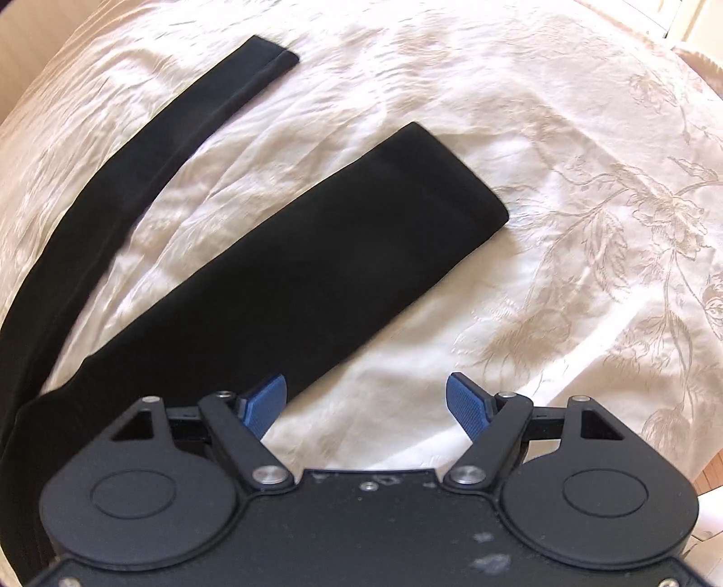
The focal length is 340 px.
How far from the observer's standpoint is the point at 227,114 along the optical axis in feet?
0.846

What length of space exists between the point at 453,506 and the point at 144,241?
289 millimetres

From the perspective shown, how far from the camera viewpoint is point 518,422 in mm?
76

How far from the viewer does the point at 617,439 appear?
0.063m

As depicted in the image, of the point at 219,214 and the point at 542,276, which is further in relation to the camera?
the point at 219,214

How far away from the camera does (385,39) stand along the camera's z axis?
26.1 centimetres

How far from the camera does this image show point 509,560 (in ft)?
0.113

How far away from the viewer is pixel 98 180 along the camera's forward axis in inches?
10.32

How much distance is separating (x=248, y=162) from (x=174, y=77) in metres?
0.236

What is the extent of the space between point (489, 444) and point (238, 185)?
0.780ft

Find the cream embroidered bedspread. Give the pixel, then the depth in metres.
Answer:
(565, 203), 0.190 metres

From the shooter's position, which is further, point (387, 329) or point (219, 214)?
point (219, 214)

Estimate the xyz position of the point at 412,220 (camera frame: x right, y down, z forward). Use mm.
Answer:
(25, -46, 199)

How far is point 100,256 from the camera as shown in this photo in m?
0.235

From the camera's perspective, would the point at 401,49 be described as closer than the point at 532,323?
No

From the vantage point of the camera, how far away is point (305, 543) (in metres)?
0.040

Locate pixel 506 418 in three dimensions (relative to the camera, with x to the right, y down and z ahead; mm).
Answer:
(35, 32, 79)

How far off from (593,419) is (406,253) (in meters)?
0.141
